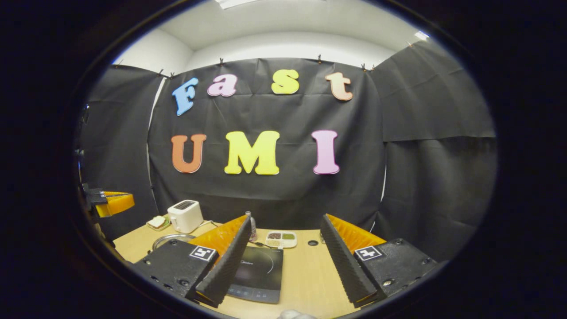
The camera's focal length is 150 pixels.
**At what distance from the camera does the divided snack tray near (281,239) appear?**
Looks like 651 millimeters.

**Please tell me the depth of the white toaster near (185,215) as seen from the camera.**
It's about 586 millimeters away.

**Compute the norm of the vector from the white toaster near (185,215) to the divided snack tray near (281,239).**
roughly 536 millimeters

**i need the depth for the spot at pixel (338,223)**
The depth is 127 millimeters.

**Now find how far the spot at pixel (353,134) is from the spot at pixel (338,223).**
The distance is about 834 millimeters.

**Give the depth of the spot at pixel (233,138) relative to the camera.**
The camera is 861 millimeters from the spot at pixel (233,138).

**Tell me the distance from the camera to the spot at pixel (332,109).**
Estimated at 829 millimeters.

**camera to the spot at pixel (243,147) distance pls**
The camera is 862 millimeters from the spot at pixel (243,147).

